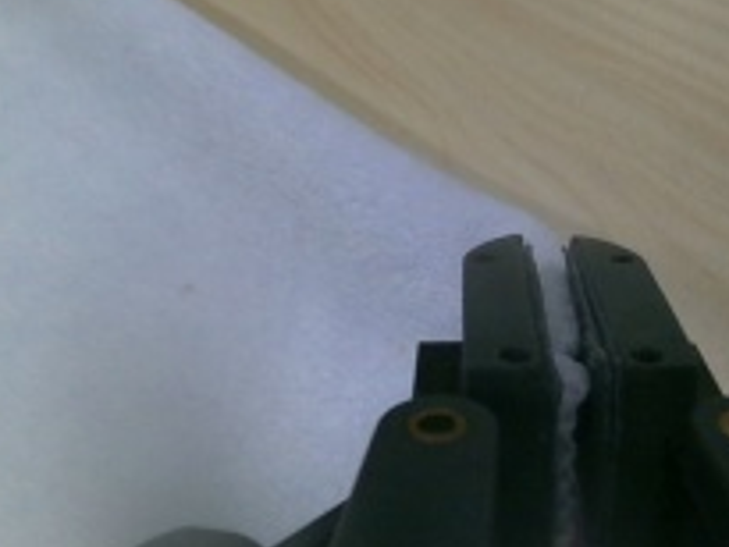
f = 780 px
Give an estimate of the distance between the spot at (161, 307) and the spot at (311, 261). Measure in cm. approximately 3.5 cm
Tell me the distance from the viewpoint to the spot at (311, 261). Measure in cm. approximately 16.1 cm
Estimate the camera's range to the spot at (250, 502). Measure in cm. approximately 13.0 cm
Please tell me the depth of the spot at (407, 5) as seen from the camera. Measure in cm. approximately 19.0 cm
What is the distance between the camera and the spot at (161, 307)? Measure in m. approximately 0.172 m
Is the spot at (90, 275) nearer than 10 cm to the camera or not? no
